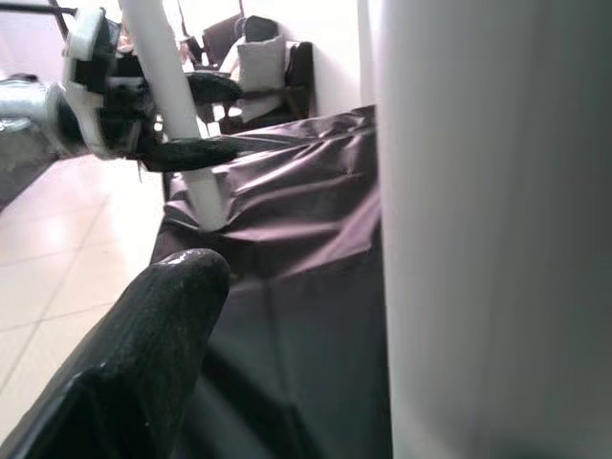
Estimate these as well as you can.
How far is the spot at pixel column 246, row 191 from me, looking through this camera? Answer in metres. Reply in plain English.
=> From where the picture was taken, the spot at pixel column 246, row 191 is about 0.453 m away.
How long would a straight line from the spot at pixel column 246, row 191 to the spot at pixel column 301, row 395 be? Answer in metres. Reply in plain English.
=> The segment joining the spot at pixel column 246, row 191 and the spot at pixel column 301, row 395 has a length of 0.290 m.
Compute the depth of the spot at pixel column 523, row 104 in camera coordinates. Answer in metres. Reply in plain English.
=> From the viewpoint of this photo, the spot at pixel column 523, row 104 is 0.056 m away.
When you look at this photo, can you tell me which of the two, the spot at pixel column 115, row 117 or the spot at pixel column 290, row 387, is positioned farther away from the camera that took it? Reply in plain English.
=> As for the spot at pixel column 115, row 117 and the spot at pixel column 290, row 387, the farther away is the spot at pixel column 115, row 117.
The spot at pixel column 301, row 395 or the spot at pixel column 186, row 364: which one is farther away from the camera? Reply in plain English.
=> Given the spot at pixel column 301, row 395 and the spot at pixel column 186, row 364, the farther one from the lens is the spot at pixel column 301, row 395.
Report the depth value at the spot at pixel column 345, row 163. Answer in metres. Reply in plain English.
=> In camera coordinates, the spot at pixel column 345, row 163 has a depth of 0.509 m.
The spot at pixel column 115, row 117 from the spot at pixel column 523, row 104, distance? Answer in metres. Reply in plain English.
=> Between the spot at pixel column 115, row 117 and the spot at pixel column 523, row 104, the distance is 0.289 m.
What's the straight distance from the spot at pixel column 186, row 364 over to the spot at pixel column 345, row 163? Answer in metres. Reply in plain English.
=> The distance separating the spot at pixel column 186, row 364 and the spot at pixel column 345, row 163 is roughly 0.454 m.
